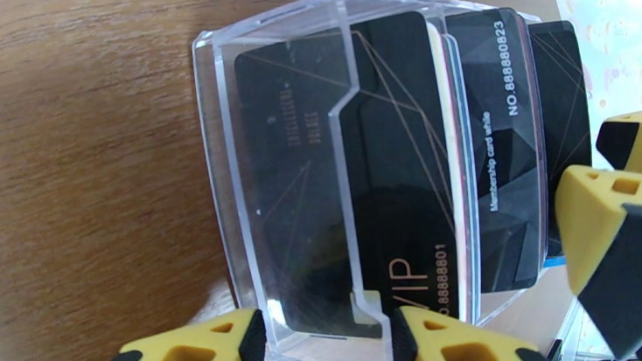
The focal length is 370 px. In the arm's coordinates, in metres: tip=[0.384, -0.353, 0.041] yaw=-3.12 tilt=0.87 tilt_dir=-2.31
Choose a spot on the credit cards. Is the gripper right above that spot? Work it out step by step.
Credit cards: pixel (394, 149)
Going straight down, the gripper lands at: (338, 315)
Offset right in the image ~ 0.002 m
Offset up in the image ~ 0.045 m
Image right, in the arm's axes = (cos(yaw), sin(yaw)) = (cos(-3.12), sin(-3.12)) = (-1.000, -0.022)
Image up, in the arm's axes = (-sin(yaw), cos(yaw)) = (0.022, -1.000)
Move = offset right * image right + offset up * image up = 0.002 * (-1.000, -0.022) + 0.045 * (0.022, -1.000) = (-0.001, -0.045) m
New position = tip + move = (0.384, -0.353) + (-0.001, -0.045) = (0.383, -0.398) m
Distance to move = sqrt((-0.001)**2 + (-0.045)**2) = 0.045 m
Lined up (within 0.02 m)? 0.045 >= 0.02, so no
